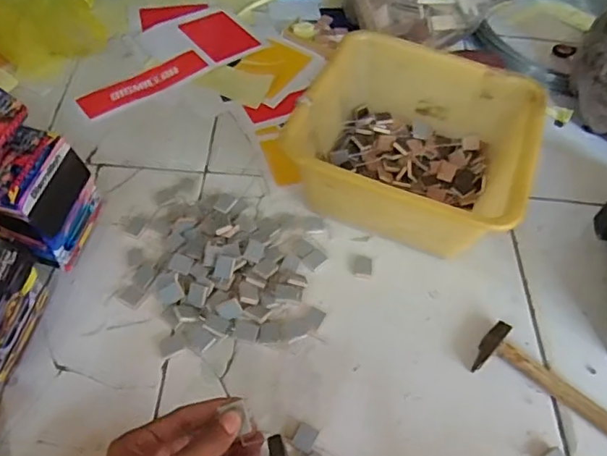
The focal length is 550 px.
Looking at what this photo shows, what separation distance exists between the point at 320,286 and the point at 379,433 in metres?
0.17

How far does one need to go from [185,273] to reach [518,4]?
2.631 ft

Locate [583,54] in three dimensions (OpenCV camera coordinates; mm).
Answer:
(409, -253, 804)

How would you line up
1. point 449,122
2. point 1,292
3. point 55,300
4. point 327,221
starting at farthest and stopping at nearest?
point 449,122 → point 327,221 → point 55,300 → point 1,292

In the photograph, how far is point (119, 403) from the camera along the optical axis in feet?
1.75

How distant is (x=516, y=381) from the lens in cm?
57.3

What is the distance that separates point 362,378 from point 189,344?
182mm

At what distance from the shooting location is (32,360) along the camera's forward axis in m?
0.55

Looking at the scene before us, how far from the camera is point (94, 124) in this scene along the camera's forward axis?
756 mm

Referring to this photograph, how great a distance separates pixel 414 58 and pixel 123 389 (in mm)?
539

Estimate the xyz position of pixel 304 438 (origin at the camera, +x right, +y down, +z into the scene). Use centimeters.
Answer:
(0.1, 19.7, 51.8)

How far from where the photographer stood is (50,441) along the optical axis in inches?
20.11

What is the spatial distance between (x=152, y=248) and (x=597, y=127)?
65.0cm

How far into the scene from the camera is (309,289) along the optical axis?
61.4 centimetres

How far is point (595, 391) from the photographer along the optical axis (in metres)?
0.58

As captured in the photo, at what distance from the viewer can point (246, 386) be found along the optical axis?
0.55 meters

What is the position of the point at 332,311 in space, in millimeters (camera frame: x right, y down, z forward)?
(32, 91, 603)

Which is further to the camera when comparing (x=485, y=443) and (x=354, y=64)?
(x=354, y=64)

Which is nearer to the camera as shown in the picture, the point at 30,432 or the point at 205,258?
the point at 30,432

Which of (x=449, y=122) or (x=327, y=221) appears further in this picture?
(x=449, y=122)

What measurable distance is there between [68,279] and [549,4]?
0.92m

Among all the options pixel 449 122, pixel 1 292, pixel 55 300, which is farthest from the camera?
pixel 449 122

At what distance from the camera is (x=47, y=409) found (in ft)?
1.73
